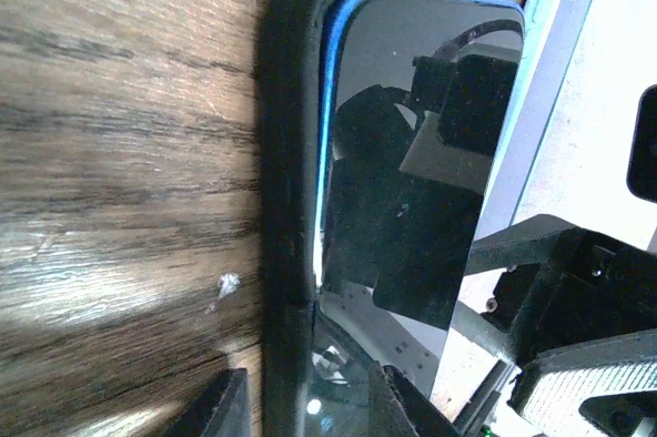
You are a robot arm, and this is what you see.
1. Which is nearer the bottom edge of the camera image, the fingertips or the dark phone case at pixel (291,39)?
the fingertips
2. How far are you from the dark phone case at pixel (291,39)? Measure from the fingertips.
71 mm
